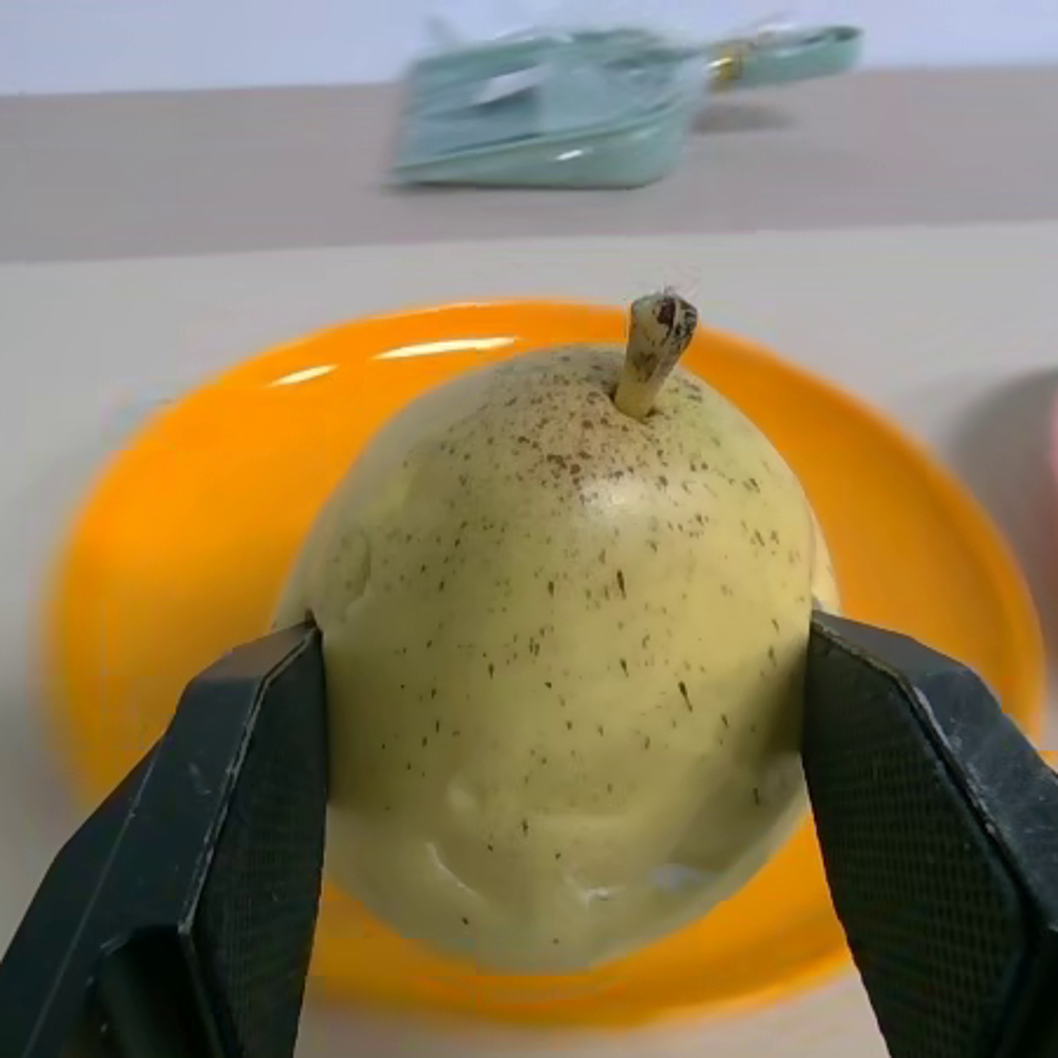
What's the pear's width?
5.8 centimetres
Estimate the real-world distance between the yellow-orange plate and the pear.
14.4 centimetres
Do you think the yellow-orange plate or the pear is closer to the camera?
the pear
